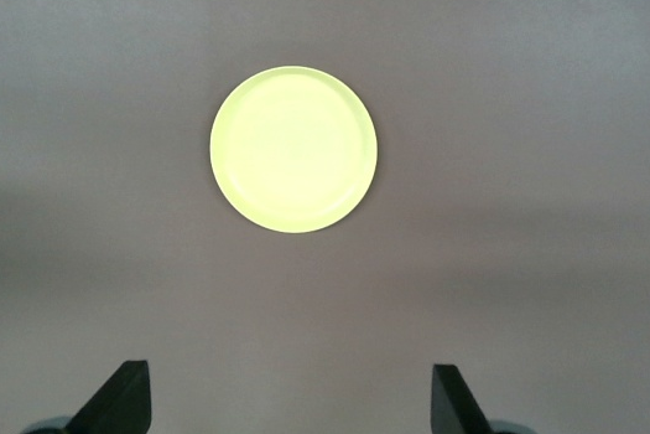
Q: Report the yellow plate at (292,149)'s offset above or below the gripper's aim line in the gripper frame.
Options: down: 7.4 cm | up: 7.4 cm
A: up: 7.4 cm
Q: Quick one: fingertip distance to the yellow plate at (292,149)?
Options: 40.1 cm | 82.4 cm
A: 40.1 cm
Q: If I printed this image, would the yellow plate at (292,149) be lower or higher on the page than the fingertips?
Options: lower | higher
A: higher
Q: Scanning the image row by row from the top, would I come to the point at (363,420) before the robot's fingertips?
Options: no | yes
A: no
